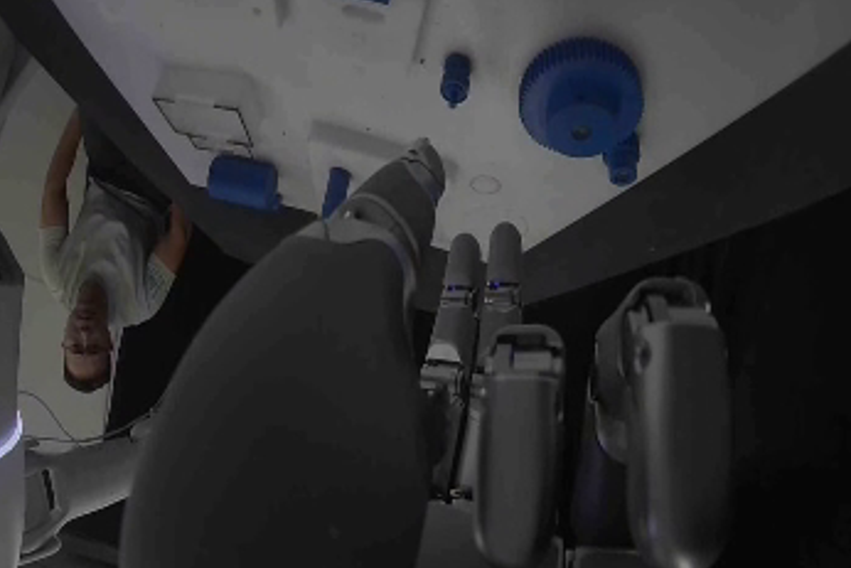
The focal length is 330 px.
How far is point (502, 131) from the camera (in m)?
0.175
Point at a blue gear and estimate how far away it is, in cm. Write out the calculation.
Location: (579, 99)
Opposite edges: (581, 38), (581, 156)
Size in pixels = 156 − 38 = 118 px
Actual size ≈ 4.6 cm
Distance from the camera = focal length × actual size ÷ size in pixels = 330 × 4.6 ÷ 118 = 12.9 cm
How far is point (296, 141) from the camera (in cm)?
23.1
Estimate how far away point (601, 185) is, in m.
0.187
